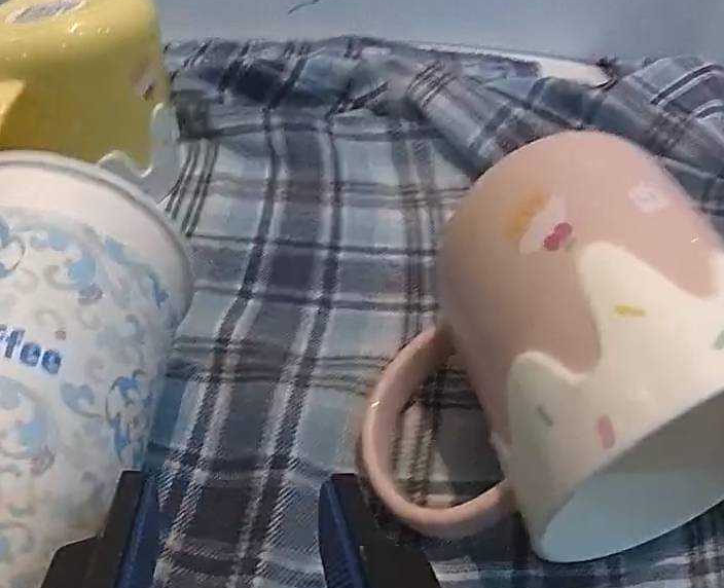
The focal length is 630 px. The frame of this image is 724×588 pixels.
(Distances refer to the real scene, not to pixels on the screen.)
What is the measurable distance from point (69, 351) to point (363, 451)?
85 mm

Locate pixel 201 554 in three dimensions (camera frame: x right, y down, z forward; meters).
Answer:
(-0.041, 0.069, 0.153)

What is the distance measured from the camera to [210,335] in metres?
0.211

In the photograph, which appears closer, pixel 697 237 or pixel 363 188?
pixel 697 237

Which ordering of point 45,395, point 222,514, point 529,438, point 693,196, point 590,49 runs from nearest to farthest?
point 45,395, point 529,438, point 222,514, point 693,196, point 590,49

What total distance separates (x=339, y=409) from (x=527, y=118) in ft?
0.561

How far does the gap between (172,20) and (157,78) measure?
7.61 inches

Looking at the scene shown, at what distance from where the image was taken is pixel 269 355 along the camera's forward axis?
0.206 m

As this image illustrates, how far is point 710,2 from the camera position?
381 millimetres

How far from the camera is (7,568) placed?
9.2 cm

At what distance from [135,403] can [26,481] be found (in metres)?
0.035

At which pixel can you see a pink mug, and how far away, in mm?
(622, 341), 120 mm

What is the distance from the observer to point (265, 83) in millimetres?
320

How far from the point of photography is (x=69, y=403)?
11.6 cm

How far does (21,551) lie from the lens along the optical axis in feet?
0.313

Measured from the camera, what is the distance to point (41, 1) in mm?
224

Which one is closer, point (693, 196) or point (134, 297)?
point (134, 297)

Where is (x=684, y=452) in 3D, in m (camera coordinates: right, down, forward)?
(0.075, 0.034, 0.127)
